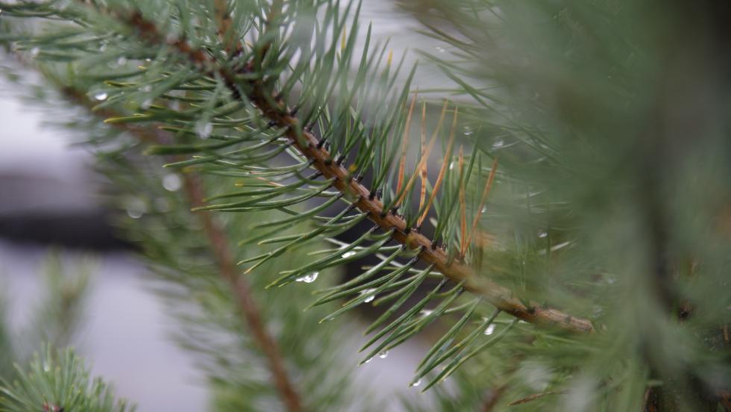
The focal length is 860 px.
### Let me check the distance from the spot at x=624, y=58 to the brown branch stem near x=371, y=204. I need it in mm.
Somewhere around 104 mm.

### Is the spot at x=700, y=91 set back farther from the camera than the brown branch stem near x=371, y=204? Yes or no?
no

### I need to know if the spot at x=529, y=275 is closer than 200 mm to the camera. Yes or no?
no

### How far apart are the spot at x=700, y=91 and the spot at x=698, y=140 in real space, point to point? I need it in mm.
Somewhere around 14 mm.

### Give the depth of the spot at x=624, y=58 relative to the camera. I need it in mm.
218 mm from the camera.

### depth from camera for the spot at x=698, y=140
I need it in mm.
Roughly 205 mm from the viewpoint.

